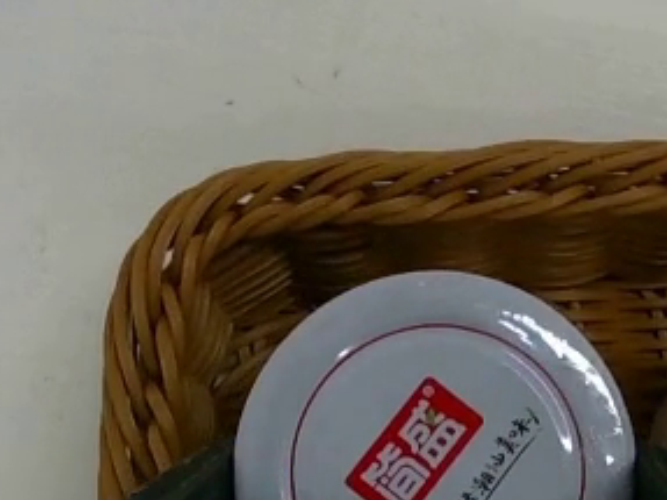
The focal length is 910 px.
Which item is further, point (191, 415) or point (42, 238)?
point (42, 238)

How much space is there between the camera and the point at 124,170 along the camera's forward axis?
270 mm

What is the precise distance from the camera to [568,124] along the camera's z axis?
0.874ft

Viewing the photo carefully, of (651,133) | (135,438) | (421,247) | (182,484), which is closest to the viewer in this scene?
(182,484)

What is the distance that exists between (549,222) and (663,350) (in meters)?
0.06

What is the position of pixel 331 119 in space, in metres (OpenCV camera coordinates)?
(0.000, -0.037, 0.271)

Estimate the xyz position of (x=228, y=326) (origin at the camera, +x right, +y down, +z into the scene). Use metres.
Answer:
(-0.024, 0.018, 0.219)

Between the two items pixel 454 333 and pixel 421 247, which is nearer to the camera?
pixel 454 333

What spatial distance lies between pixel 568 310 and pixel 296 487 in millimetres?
129

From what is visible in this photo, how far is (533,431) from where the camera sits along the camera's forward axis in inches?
5.00

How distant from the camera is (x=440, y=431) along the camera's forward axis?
12.9 centimetres

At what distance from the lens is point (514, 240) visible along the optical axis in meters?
0.21

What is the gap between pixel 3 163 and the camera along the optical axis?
0.27 m

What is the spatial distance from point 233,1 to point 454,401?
18.8 centimetres

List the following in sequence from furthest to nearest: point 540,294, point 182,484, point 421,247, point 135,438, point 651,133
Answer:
point 651,133 > point 540,294 > point 421,247 > point 135,438 > point 182,484

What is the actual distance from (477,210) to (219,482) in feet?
0.30

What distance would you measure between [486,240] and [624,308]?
0.174 ft

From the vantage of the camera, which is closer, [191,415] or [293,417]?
[293,417]

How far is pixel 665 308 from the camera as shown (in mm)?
236

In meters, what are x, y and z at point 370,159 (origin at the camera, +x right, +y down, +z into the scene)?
(0.008, -0.019, 0.199)

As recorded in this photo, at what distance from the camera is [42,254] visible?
26.3cm

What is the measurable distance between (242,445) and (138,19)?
183mm

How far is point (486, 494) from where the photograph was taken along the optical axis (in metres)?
0.12
